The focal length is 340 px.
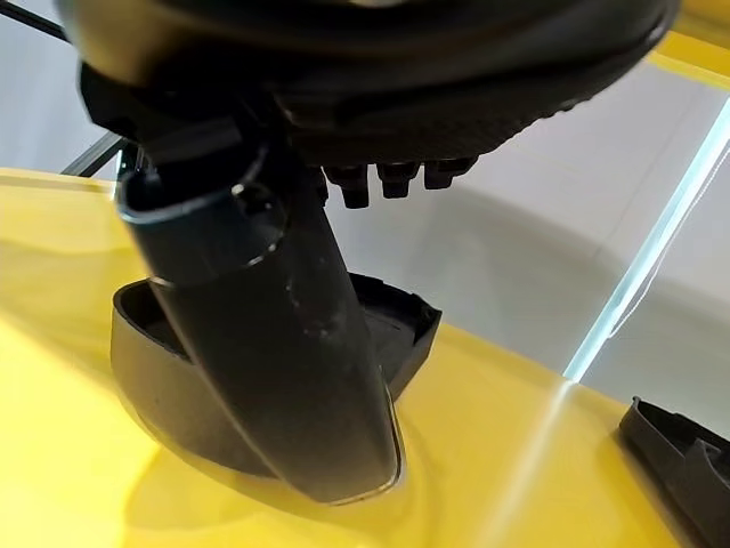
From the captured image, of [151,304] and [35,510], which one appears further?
[151,304]

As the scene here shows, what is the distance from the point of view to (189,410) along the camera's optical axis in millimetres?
117

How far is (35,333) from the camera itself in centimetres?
15.2

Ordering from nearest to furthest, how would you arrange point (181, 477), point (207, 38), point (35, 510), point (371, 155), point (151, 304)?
point (207, 38) → point (371, 155) → point (35, 510) → point (181, 477) → point (151, 304)

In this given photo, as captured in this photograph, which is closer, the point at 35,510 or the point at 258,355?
the point at 258,355

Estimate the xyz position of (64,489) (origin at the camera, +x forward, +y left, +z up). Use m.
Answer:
(0.099, 0.088, -0.059)

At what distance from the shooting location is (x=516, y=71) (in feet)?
0.167

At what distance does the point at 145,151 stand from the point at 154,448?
4.41 inches

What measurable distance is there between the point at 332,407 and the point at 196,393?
0.066 meters

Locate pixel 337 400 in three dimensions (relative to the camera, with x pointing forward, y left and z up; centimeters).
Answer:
(7.0, 0.6, -2.3)

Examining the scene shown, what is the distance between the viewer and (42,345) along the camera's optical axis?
0.147 meters

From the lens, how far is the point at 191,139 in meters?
0.052

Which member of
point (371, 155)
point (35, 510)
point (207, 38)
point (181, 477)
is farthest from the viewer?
point (181, 477)

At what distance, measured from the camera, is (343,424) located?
0.073 meters

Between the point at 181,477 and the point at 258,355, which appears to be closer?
the point at 258,355

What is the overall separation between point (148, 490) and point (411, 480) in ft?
0.340

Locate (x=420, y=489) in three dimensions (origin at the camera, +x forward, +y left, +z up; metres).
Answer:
(0.153, -0.025, -0.090)

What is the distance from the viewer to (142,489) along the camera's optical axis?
0.107 meters

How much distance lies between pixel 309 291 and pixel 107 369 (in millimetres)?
138

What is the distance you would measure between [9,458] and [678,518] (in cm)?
32.8

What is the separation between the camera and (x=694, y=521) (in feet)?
0.615

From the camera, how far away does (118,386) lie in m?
0.142

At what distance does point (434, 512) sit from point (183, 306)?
0.455ft
